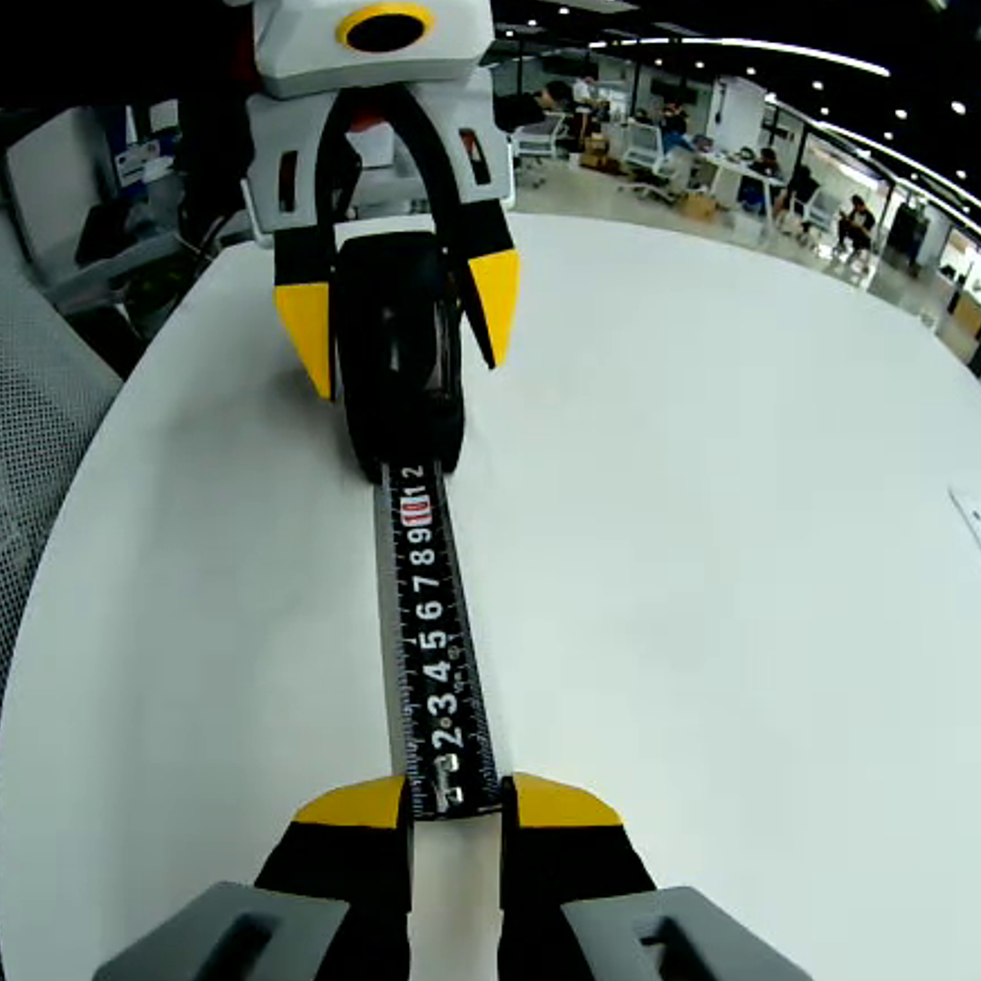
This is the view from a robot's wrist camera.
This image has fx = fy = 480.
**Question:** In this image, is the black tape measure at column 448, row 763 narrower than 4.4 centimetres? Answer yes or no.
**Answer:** yes

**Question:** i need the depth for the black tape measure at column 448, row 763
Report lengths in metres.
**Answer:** 0.118

